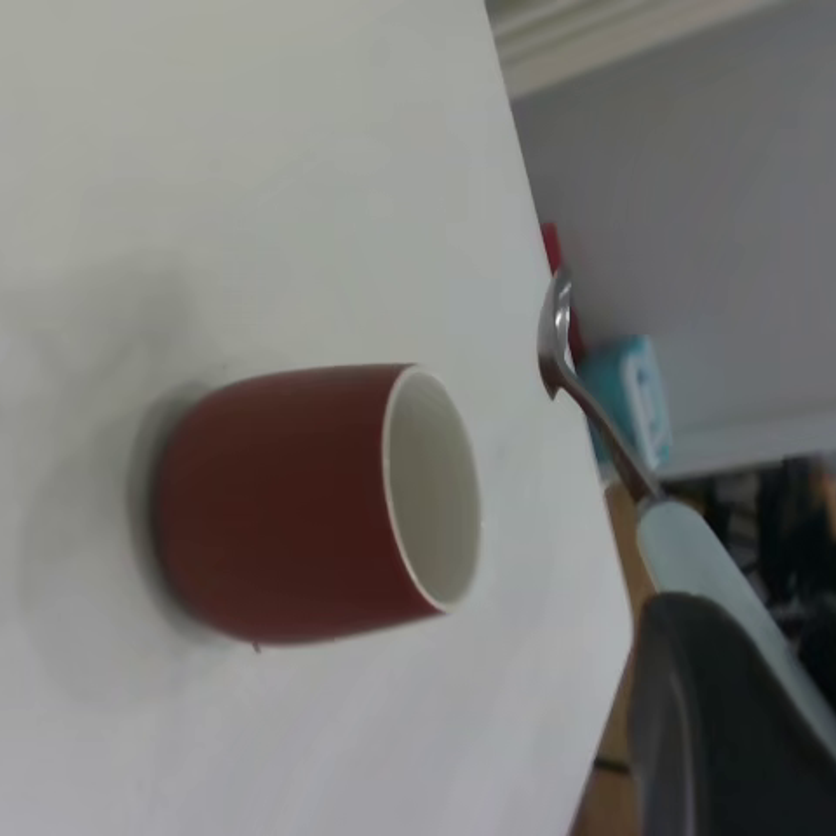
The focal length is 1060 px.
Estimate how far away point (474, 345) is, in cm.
65.1
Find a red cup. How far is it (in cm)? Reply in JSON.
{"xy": [317, 512], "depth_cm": 31.1}
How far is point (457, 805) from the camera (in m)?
0.524
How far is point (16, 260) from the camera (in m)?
0.316
